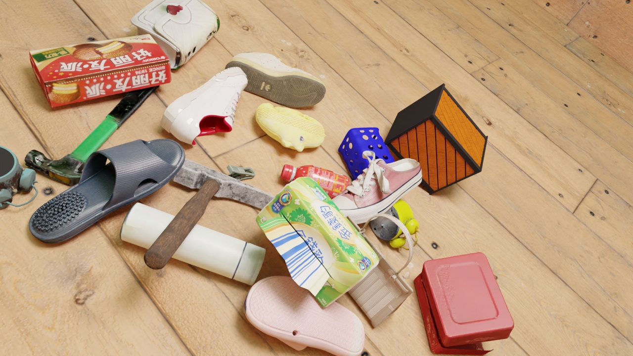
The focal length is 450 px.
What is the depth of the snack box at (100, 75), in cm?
90.9
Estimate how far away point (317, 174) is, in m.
0.907
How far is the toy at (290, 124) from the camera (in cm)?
101.7
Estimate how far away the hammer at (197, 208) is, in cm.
73.9
